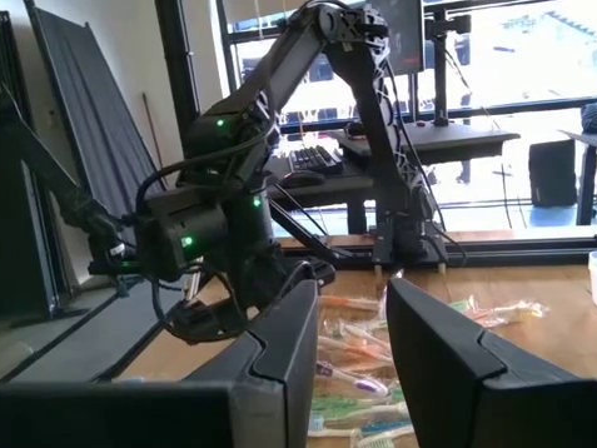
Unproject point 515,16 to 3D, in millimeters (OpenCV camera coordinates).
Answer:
(1732, -1657, 3131)

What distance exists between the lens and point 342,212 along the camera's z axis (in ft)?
3.896

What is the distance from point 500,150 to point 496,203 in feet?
8.557

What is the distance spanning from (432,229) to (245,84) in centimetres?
44.2

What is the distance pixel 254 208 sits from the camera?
0.404m

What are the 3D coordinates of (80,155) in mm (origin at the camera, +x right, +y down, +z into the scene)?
(-1390, -436, 2659)

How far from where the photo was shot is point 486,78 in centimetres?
329.6

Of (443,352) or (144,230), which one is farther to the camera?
(144,230)

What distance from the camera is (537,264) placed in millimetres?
646

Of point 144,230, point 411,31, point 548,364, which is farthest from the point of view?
point 411,31

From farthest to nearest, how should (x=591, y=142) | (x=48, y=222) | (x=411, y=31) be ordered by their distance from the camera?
(x=48, y=222) → (x=591, y=142) → (x=411, y=31)

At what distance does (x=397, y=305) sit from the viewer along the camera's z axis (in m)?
0.093

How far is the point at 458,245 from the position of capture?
70.7 centimetres

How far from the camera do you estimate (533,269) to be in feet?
2.085

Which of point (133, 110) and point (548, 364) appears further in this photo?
point (133, 110)

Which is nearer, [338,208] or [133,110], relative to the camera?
[338,208]

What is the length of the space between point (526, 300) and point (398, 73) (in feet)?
2.406

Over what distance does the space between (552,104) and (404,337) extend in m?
3.871

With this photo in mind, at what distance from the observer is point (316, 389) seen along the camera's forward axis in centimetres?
43.1

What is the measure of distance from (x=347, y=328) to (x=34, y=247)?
2.752 metres

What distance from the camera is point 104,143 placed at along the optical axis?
9.726ft

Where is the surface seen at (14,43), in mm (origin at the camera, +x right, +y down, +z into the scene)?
(-1694, -1080, 2495)

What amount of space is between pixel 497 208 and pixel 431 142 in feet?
8.758
